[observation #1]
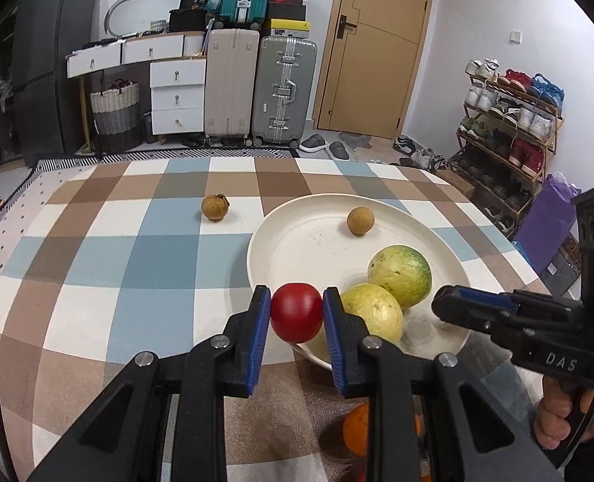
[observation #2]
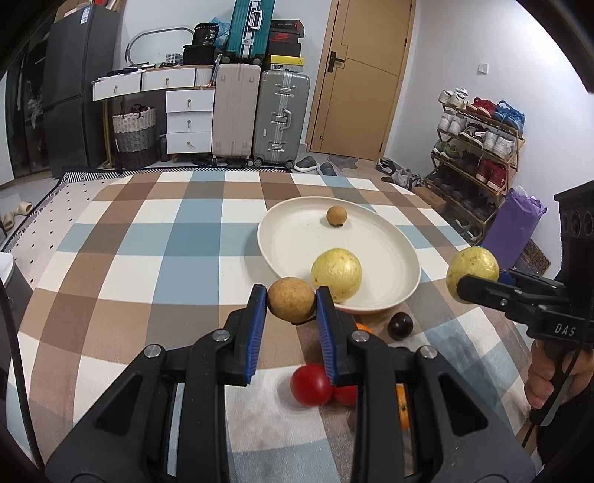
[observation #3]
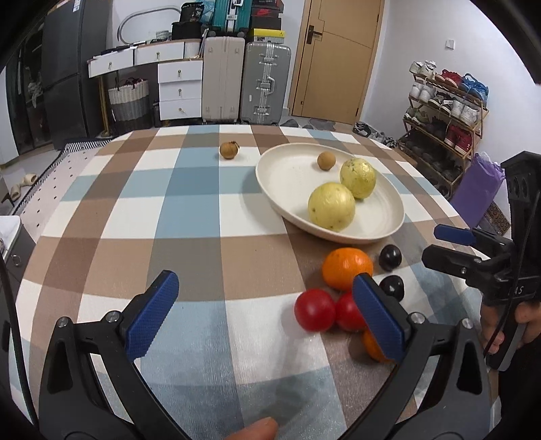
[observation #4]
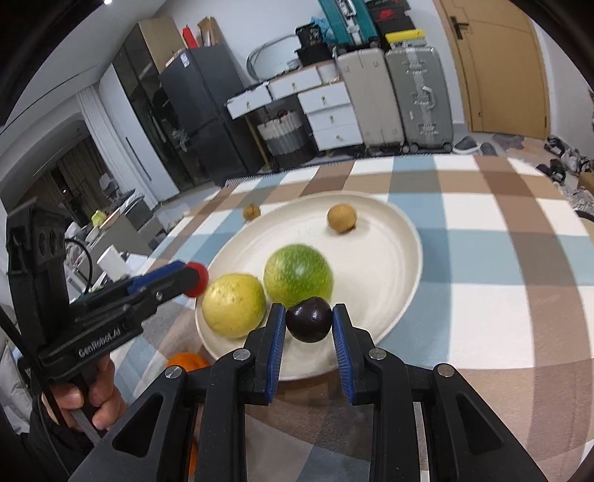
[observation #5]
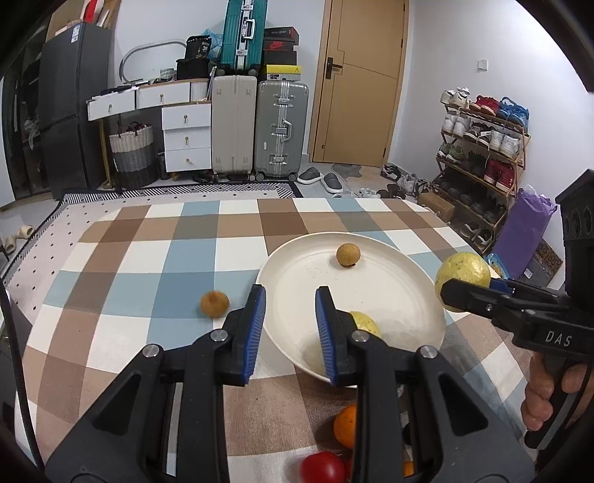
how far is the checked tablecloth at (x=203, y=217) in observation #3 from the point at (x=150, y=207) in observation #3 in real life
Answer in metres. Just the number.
0.065
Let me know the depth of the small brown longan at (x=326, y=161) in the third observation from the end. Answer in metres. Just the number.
0.293
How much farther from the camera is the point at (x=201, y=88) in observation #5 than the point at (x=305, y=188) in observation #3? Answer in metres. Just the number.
0.938
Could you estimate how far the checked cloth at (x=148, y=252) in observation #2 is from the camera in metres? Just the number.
0.225
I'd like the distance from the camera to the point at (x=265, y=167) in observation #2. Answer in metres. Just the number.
1.630
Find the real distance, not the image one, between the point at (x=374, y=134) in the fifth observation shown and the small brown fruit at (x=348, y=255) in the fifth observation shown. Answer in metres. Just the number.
2.266
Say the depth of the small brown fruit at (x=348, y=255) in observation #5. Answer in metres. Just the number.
0.261
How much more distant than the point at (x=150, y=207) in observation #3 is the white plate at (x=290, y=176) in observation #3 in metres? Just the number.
0.071
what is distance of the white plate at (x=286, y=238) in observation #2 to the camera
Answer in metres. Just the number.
0.281
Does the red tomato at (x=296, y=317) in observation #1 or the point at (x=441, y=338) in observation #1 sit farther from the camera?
point at (x=441, y=338) in observation #1
